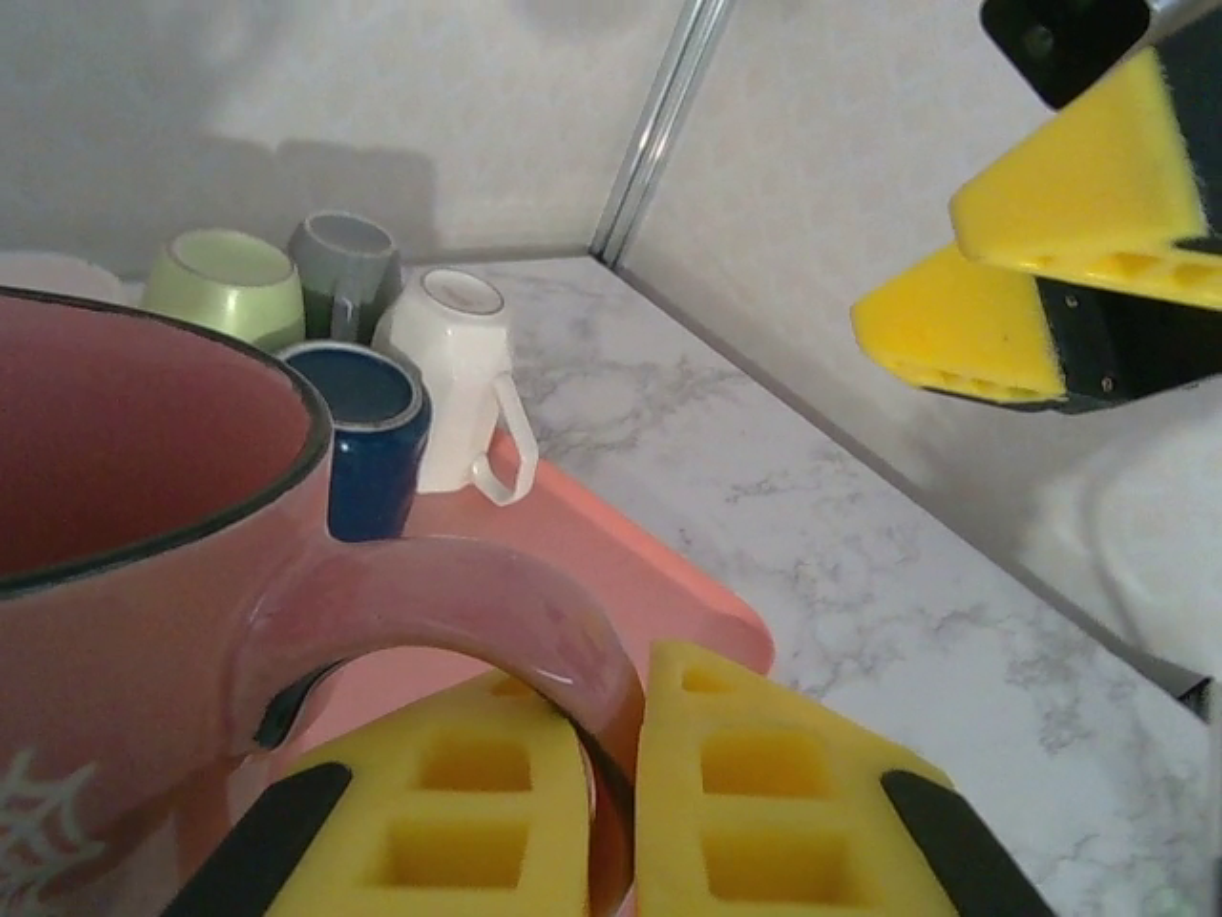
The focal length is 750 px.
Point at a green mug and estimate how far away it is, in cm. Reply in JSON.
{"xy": [226, 281], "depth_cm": 33.9}
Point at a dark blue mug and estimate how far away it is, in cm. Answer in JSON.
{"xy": [375, 396], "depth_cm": 34.6}
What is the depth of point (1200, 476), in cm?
60.0
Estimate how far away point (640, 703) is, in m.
0.074
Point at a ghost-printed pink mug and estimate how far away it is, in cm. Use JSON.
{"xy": [180, 593], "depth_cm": 6.3}
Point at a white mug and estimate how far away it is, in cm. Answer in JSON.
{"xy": [447, 323], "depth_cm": 38.0}
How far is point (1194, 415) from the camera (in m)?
0.593
